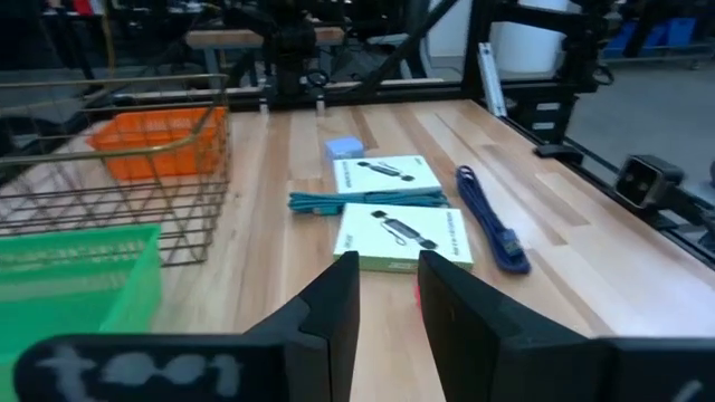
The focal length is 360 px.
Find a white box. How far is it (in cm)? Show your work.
Pixel: (388, 232)
Endpoints: (337, 235), (468, 242)
Span in the image = sqrt((468 - 337)^2 + (242 - 235)^2) = 131 px
Actual span: about 11.6 cm
Depth = focal length * actual span / span in the image = 360 * 11.6 / 131 = 31.9 cm
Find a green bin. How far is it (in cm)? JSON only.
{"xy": [80, 275], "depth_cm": 27.8}
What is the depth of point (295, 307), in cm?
6.9
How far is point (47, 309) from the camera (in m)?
0.274
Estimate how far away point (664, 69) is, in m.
4.407
